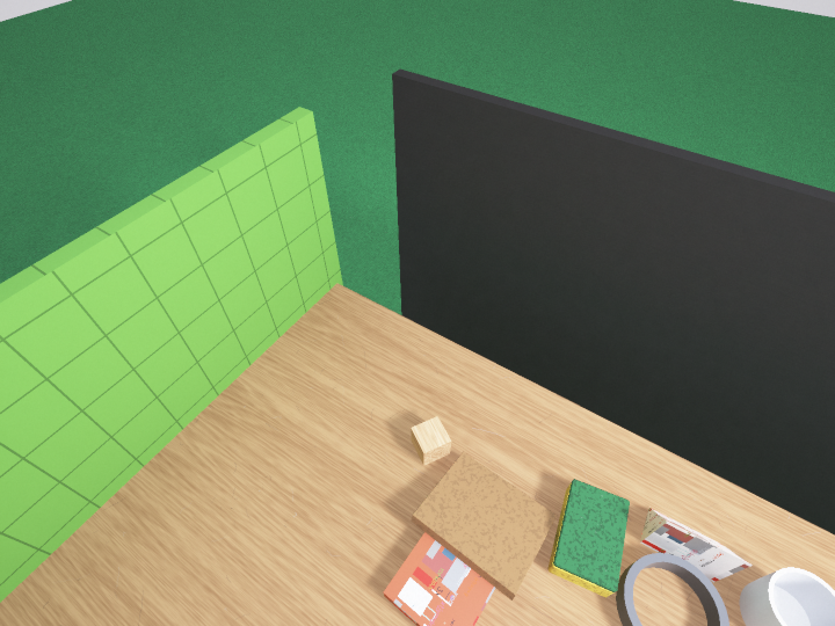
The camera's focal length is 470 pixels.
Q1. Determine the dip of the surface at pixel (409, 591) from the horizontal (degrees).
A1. 0

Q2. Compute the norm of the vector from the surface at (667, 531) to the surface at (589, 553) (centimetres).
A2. 7.6

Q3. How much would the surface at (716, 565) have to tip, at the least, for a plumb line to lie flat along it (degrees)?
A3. 0

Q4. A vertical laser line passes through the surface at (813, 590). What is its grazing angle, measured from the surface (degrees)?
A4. 1

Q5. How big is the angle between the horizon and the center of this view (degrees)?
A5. 50

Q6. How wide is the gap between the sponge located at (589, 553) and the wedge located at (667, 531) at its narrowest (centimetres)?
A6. 2.3

